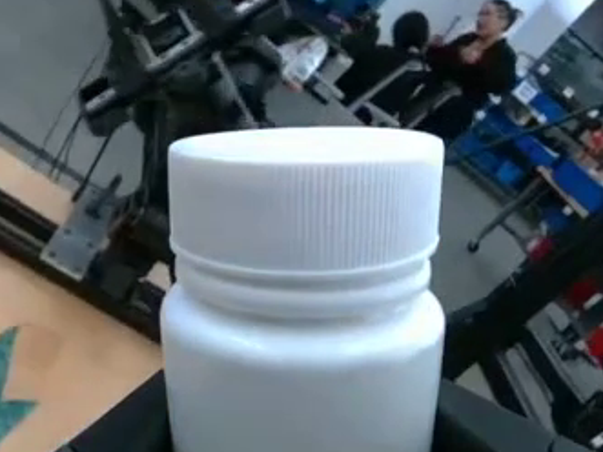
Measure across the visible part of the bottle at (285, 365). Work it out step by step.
True size: about 3.6 cm
Edges: (166, 365), (439, 365)
Size in the image = 439 - 166 = 273 px
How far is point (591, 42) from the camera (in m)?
4.769
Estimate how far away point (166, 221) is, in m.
0.616
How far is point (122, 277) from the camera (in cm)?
66.2
